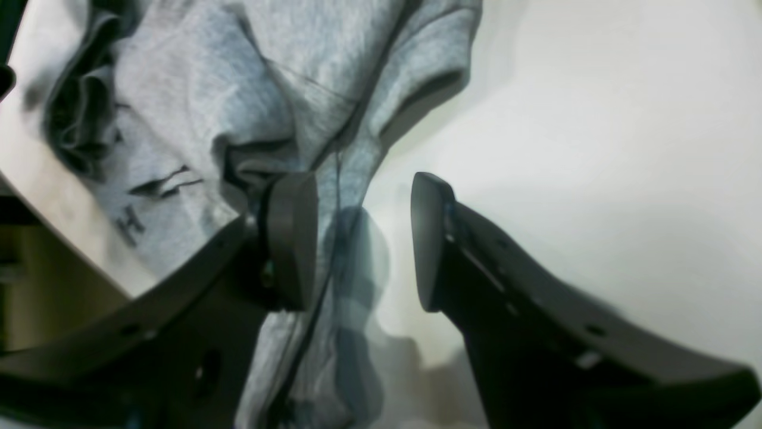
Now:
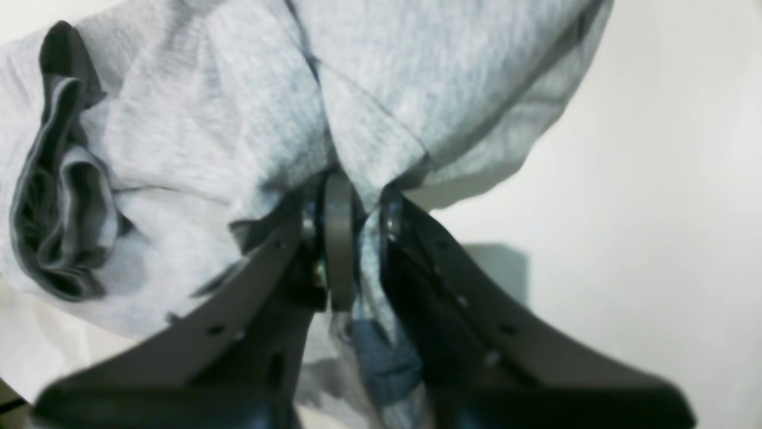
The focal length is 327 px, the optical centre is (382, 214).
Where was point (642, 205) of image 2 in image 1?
out of view
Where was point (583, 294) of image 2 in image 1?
out of view
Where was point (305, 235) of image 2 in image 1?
on the gripper
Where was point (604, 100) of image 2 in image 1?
out of view
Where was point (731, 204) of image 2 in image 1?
out of view
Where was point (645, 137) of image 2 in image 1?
out of view
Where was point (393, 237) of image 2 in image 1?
on the gripper
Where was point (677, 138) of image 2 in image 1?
out of view
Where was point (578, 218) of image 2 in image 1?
out of view
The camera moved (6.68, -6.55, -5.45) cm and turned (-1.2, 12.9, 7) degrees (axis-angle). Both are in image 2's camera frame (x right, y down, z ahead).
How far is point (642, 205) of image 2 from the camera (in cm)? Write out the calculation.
Match in image 1: out of view, so can't triangulate
Depth by eye ≈ 12.9 cm
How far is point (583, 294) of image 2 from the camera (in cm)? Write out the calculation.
Match in image 1: out of view, so can't triangulate
Depth by eye ≈ 13.8 cm
